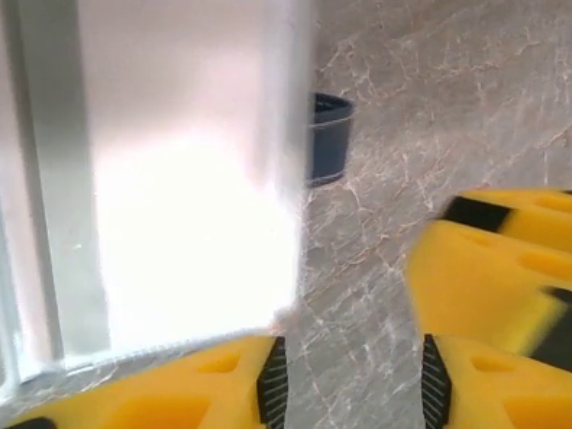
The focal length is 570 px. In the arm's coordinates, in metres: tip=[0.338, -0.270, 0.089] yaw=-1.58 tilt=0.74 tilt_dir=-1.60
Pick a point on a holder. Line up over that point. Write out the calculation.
Holder: pixel (107, 163)
Spot straight below the gripper: (173, 207)
Gap right in the picture ≈ -0.012 m
Gap up in the picture ≈ 0.017 m
Picture right, in the arm's axes = (cos(yaw), sin(yaw)) = (cos(-1.58), sin(-1.58)) = (-0.009, -1.000)
Picture up, in the arm's axes = (-sin(yaw), cos(yaw)) = (1.000, -0.009)
Move = gap right × picture right + gap up × picture up = -0.012 × (-0.009, -1.000) + 0.017 × (1.000, -0.009) = (0.017, 0.012) m
Goal = tip + move = (0.338, -0.270) + (0.017, 0.012) = (0.355, -0.258) m
Distance to move = √(0.017² + 0.012²) = 0.021 m
Lined up already (within 0.02 m)? 0.021 ≥ 0.02, so no
